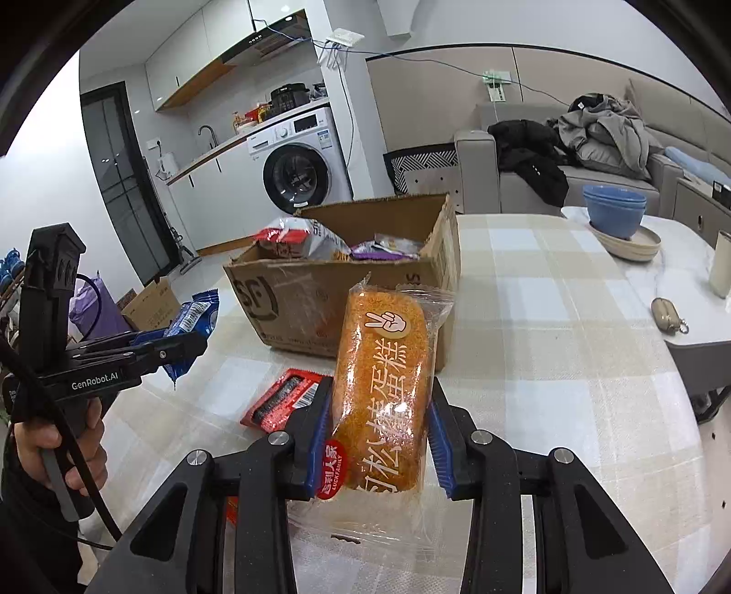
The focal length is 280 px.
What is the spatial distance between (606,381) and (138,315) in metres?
1.69

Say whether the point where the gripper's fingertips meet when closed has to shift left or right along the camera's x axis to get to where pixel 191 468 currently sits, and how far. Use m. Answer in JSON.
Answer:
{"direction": "left", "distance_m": 0.054}

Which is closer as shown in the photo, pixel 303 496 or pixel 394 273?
pixel 303 496

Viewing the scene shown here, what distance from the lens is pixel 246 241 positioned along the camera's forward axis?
2.15 metres

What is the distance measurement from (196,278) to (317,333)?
228.1 centimetres

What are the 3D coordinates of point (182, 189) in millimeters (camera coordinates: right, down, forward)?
(-1803, -1160, 1921)

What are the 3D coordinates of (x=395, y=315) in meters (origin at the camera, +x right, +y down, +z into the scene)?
(0.007, 0.000, 0.121)

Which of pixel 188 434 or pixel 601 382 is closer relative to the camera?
pixel 601 382

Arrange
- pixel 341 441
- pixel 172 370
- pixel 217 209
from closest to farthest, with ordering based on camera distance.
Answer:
pixel 341 441, pixel 172 370, pixel 217 209

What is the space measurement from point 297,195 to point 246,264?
1.69 m

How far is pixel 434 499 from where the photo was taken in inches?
5.70

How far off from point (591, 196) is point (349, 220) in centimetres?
52.4

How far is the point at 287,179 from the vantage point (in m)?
1.65

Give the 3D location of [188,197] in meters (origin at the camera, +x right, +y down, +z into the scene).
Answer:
(-1.724, -1.078, 1.962)

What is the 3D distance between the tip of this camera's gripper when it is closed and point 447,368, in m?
0.11

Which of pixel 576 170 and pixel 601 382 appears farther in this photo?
pixel 576 170

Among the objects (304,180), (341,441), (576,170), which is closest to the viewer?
(341,441)

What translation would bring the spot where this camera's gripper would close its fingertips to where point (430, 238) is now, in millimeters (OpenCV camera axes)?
(34, -88, 52)

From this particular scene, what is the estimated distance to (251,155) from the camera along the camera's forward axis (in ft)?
5.00

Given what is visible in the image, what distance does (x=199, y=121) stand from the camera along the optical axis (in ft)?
6.08

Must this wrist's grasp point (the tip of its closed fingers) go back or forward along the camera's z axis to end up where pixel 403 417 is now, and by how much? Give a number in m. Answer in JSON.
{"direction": "back", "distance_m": 0.034}

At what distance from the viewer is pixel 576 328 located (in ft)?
0.72

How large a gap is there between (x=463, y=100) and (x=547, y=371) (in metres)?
2.03

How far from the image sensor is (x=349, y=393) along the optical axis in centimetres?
10.0

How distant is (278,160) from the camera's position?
4.928 feet

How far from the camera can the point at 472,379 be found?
0.690 feet

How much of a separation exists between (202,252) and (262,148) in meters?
1.43
